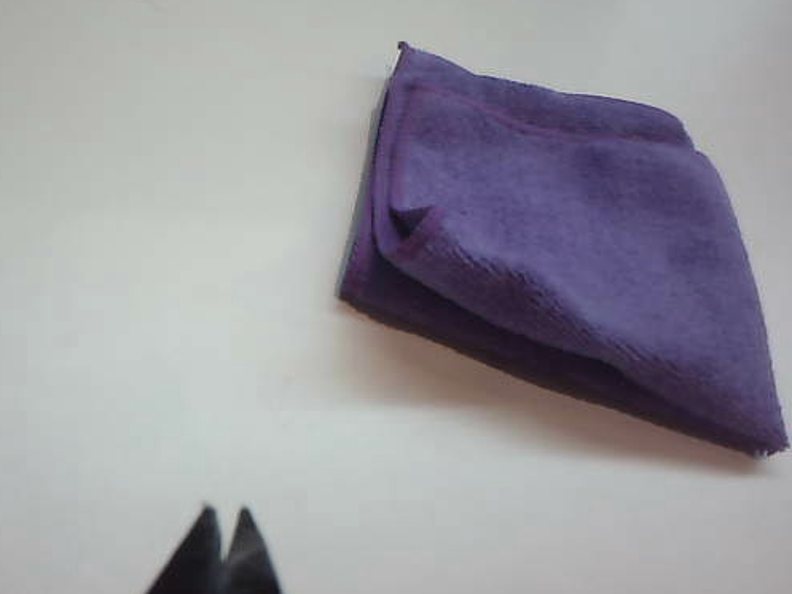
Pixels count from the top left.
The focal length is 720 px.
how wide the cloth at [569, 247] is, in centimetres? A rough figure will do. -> 15 cm
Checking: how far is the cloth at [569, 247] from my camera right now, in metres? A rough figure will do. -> 0.27 m
